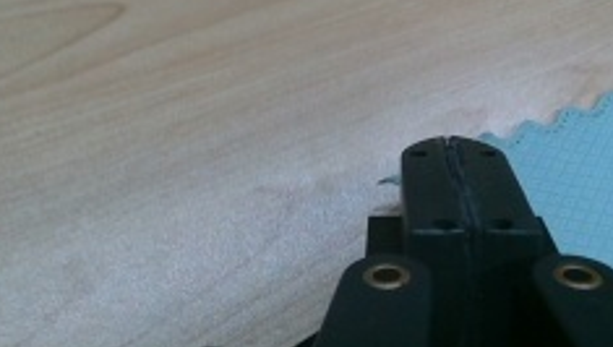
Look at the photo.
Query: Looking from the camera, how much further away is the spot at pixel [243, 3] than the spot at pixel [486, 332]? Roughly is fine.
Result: 7 centimeters
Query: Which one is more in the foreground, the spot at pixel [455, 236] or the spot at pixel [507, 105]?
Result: The spot at pixel [455, 236]
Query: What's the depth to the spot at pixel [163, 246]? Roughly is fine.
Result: 12 centimeters
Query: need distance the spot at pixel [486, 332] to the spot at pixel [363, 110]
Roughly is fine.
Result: 7 centimeters
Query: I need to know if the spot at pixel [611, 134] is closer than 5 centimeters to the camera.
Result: No
